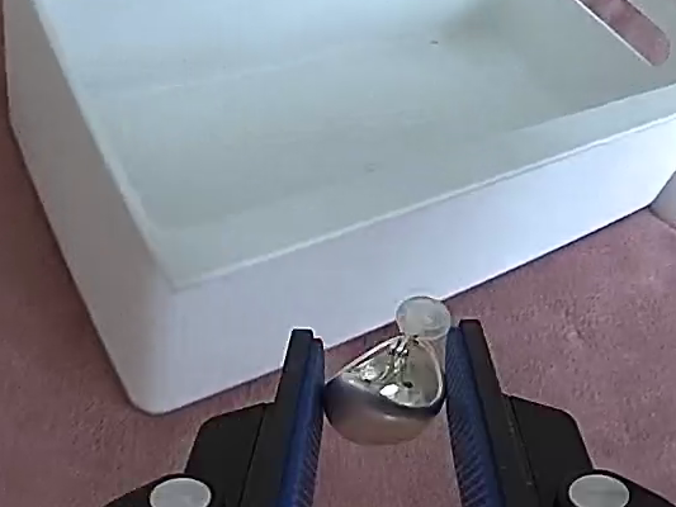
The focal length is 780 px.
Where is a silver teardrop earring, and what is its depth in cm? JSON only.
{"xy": [390, 391], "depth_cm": 11.7}
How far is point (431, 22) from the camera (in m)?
0.434
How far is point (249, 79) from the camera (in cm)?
37.5
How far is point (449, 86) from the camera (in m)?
0.414
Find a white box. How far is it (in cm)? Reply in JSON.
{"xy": [162, 246], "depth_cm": 17.0}
